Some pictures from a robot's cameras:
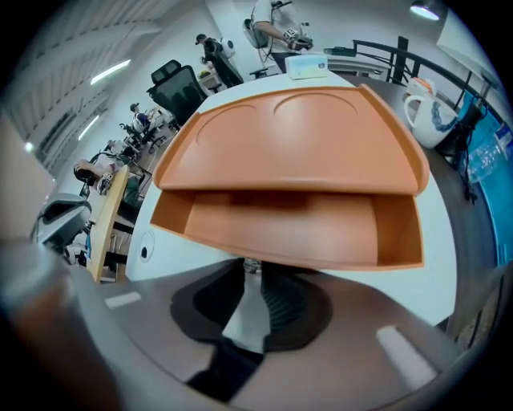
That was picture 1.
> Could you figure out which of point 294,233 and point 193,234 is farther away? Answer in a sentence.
The more distant is point 193,234.
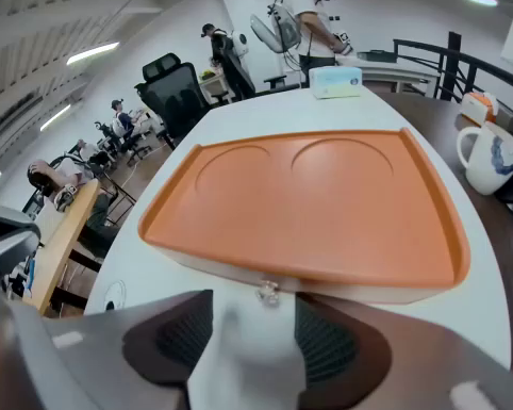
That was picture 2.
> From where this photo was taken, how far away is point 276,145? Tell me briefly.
Roughly 14.0cm.
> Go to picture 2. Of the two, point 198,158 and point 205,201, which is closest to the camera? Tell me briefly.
Point 205,201, I think.
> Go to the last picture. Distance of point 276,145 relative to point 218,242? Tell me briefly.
Close to 9.7cm.
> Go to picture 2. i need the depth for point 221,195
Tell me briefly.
About 12.5cm.
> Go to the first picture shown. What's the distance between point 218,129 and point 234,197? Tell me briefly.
~9.0cm
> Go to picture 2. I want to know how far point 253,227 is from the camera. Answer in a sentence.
It's roughly 10.5cm from the lens.
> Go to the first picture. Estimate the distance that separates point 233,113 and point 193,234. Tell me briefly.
16.9cm or so.
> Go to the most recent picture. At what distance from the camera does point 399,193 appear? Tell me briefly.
About 10.2cm from the camera.
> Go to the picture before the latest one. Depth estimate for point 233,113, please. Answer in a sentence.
It's roughly 13.4cm from the lens.
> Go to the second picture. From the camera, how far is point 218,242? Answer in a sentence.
The camera is 10.5cm from point 218,242.
